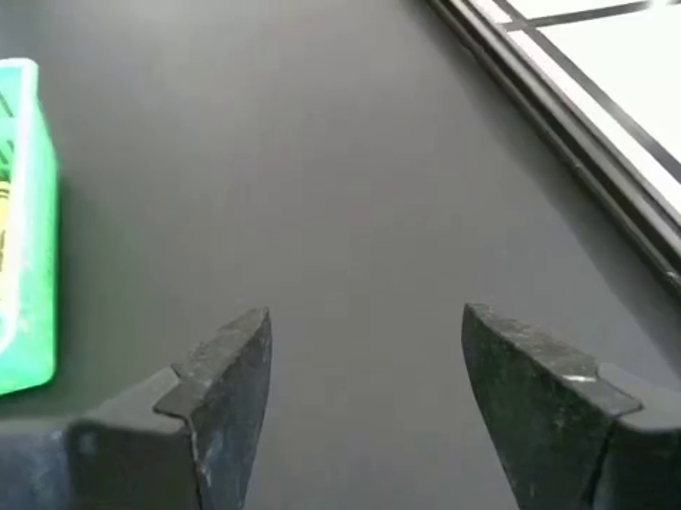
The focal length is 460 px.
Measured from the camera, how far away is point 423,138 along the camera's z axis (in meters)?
0.281

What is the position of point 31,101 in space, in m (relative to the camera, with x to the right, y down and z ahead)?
(-0.134, -0.067, 0.195)

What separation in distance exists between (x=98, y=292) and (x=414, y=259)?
0.496 feet

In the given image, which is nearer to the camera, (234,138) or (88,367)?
(88,367)

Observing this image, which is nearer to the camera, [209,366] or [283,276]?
[209,366]

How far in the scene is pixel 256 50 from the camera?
32.0cm

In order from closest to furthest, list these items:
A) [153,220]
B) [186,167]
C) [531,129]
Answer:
1. [153,220]
2. [186,167]
3. [531,129]

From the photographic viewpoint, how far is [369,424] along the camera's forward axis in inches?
7.32

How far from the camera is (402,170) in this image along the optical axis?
26.5cm

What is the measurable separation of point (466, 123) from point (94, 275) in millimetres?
228

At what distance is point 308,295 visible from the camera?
0.710 ft

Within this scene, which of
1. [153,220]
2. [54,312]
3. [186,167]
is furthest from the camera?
[186,167]

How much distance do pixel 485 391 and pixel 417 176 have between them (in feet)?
0.601

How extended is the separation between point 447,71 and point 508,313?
18.5cm

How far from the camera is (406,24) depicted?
0.349 metres

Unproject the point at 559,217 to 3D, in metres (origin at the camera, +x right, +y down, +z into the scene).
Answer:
(0.118, -0.020, 0.252)

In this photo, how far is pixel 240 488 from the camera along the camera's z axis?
0.081 m

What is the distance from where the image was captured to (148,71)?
30.1 cm

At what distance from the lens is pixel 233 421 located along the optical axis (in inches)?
3.02

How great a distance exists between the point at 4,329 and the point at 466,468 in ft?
0.551

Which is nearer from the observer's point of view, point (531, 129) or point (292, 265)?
point (292, 265)

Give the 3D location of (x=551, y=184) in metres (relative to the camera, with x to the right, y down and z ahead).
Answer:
(0.119, -0.040, 0.265)

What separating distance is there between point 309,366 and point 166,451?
0.487ft
